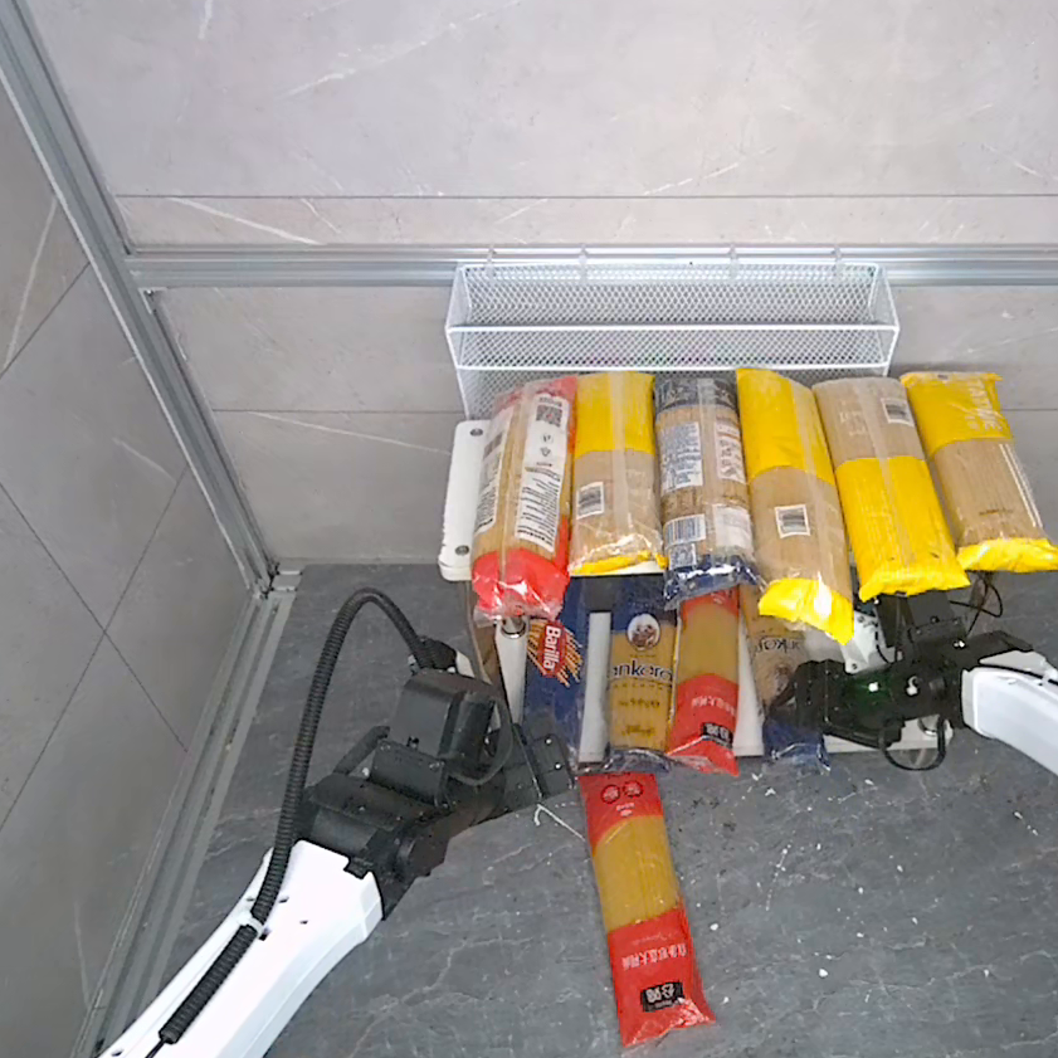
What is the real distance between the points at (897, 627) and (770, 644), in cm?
24.3
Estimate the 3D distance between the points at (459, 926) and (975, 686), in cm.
55.3
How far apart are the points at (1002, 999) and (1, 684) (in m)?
0.935
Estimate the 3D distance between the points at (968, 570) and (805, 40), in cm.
48.0
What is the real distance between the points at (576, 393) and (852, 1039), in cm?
65.4
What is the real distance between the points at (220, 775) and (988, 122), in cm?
104.0
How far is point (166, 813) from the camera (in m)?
1.055
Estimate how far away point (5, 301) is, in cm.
79.0
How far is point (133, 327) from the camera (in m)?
0.964
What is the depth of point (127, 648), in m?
0.966
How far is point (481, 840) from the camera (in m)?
0.974
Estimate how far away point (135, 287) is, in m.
0.936
